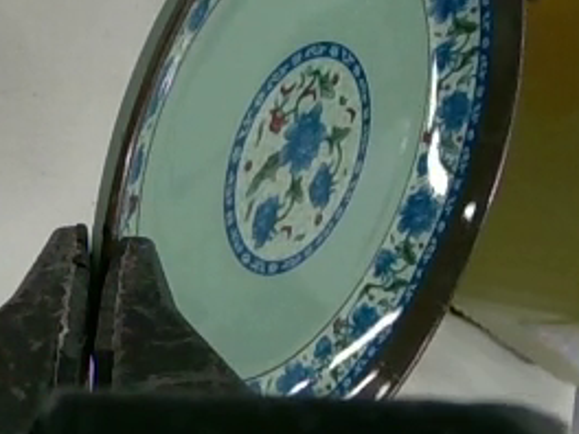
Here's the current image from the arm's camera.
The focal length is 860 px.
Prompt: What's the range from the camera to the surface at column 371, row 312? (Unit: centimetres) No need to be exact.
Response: 24 cm

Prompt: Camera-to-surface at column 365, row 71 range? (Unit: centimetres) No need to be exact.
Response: 21 cm

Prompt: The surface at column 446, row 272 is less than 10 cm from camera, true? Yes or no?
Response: No

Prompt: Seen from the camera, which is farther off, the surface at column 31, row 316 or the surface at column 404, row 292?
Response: The surface at column 404, row 292

